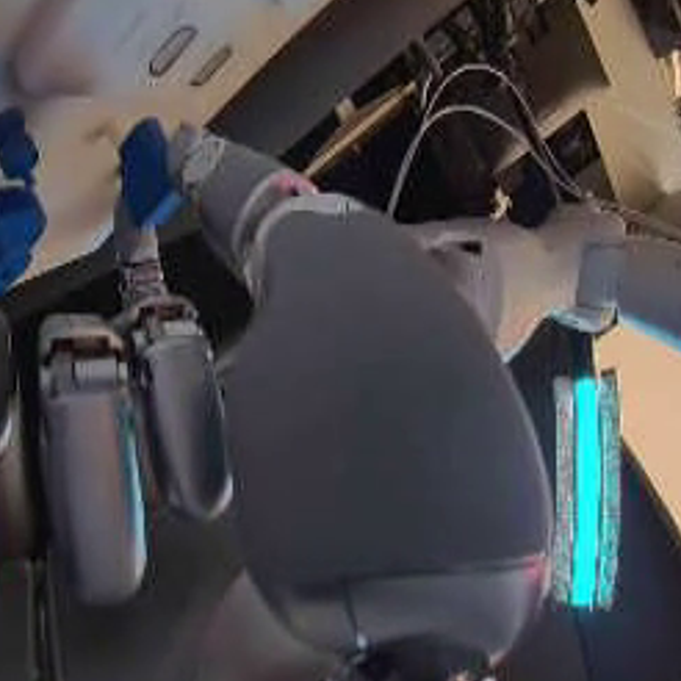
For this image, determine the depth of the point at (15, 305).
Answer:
239 mm.
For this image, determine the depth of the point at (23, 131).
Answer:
82 mm.
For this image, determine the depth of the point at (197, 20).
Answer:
112 mm.
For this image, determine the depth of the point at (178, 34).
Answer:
110 mm.
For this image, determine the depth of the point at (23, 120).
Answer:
82 mm.
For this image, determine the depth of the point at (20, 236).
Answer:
120 mm.
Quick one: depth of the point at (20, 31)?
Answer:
58 mm.
